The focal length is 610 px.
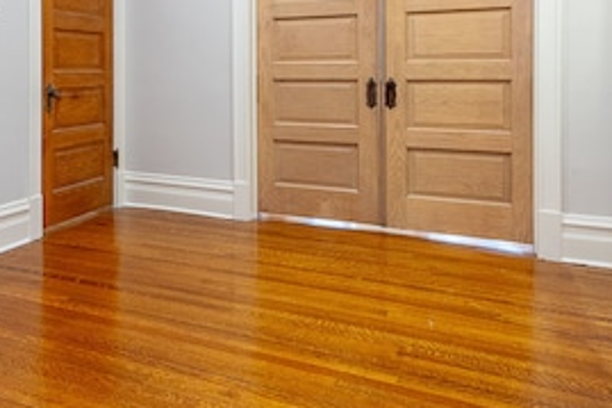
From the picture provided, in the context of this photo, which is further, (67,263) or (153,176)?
(153,176)

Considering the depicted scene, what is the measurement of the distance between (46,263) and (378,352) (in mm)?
1676

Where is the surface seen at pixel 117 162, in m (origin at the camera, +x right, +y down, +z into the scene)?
(-1.33, -0.28, 4.10)

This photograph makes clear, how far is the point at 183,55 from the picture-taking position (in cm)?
389

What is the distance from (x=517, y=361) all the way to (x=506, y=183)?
151 centimetres

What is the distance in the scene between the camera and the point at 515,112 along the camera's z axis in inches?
139

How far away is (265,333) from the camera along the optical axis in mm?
2373

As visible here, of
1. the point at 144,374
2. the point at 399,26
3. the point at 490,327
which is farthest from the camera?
the point at 399,26

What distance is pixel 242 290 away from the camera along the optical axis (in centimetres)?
280

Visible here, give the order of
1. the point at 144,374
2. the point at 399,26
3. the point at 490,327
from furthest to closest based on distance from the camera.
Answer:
the point at 399,26 > the point at 490,327 > the point at 144,374

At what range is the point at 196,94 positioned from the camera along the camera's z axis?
392 cm

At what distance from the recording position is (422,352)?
7.66ft

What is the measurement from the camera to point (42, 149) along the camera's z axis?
3.31 metres

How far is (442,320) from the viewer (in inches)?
103

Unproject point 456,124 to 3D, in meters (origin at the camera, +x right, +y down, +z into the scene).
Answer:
(0.80, -0.48, 3.64)

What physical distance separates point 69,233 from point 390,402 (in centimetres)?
223

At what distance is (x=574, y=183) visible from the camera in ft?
11.4

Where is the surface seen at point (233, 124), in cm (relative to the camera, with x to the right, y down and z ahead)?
(-48, -52, 389)

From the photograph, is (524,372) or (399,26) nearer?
(524,372)

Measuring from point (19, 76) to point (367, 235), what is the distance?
2.20 m

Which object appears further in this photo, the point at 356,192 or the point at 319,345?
the point at 356,192

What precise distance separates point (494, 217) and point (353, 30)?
1297 millimetres

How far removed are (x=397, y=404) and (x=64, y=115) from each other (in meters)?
2.53
